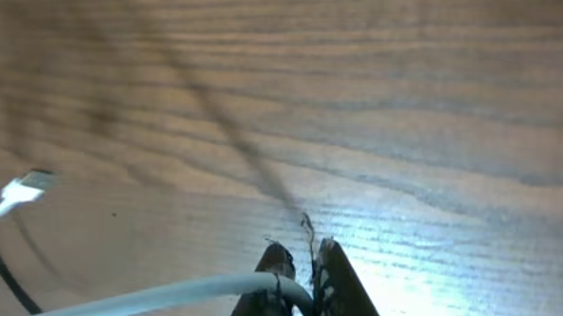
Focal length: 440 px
> how far away is point [217, 80] from point [23, 102]
I need it in meters.
Around 0.162 m.
> Give me the depth of point [40, 163]. I need it in meters.
Around 0.317 m.
> which is deeper point [23, 102] or point [217, 80]
Point [23, 102].
> Does point [133, 236] appear deeper in the image than point [404, 299]? Reply YES or NO.
YES.
> What's the distance to point [33, 57] from the camera position (meters)?
Around 0.302 m.
> Can you tell how far point [133, 111] is from the camera (meters)?
Around 0.273 m.
> how far point [40, 163] from point [133, 111]
I need it in meters.
Around 0.097 m.
